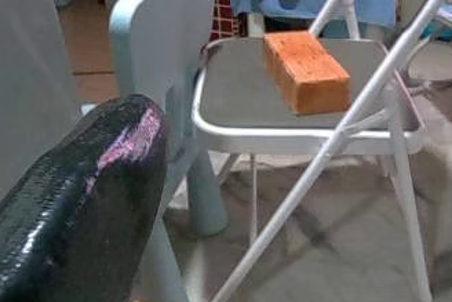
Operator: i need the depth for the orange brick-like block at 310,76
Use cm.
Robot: Around 87 centimetres.
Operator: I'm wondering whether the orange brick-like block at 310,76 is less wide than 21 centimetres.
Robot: Yes.
